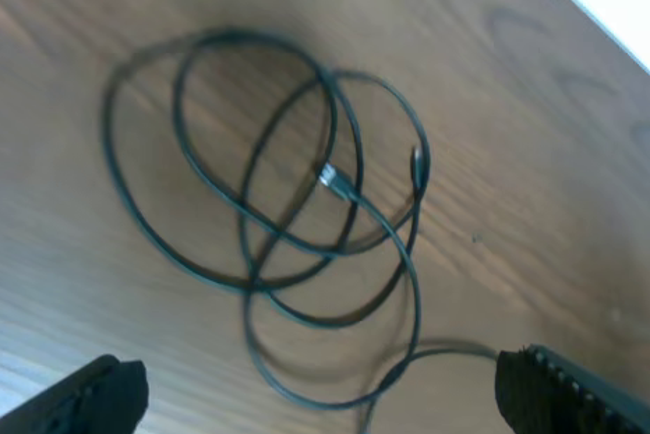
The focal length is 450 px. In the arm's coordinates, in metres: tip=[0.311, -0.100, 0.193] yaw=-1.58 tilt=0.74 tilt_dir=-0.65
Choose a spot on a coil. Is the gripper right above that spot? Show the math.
Coil: pixel (247, 177)
Spot straight below the gripper: (157, 304)
Offset right in the picture ≈ 0.053 m
Offset up in the picture ≈ 0.082 m
Picture right, in the arm's axes = (cos(yaw), sin(yaw)) = (cos(-1.58), sin(-1.58)) = (-0.009, -1.000)
Picture up, in the arm's axes = (-sin(yaw), cos(yaw)) = (1.000, -0.009)
Move = offset right · picture right + offset up · picture up = 0.053 · (-0.009, -1.000) + 0.082 · (1.000, -0.009) = (0.082, -0.054) m
New position = tip + move = (0.311, -0.100) + (0.082, -0.054) = (0.393, -0.154) m
Distance to move = √(0.082² + (-0.054)²) = 0.098 m
Lined up (within 0.02 m)? 0.098 ≥ 0.02, so no
